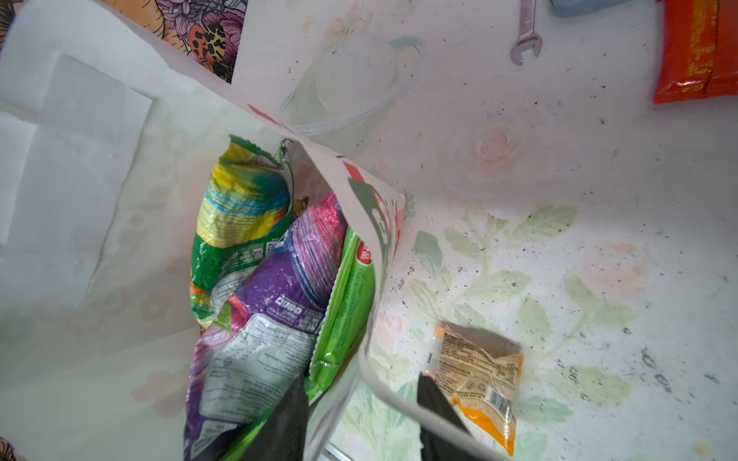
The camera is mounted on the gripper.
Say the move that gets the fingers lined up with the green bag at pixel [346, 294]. left: 0.6 cm / up: 0.9 cm
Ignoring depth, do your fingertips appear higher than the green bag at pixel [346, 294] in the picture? no
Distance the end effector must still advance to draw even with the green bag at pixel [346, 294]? approximately 4.2 cm
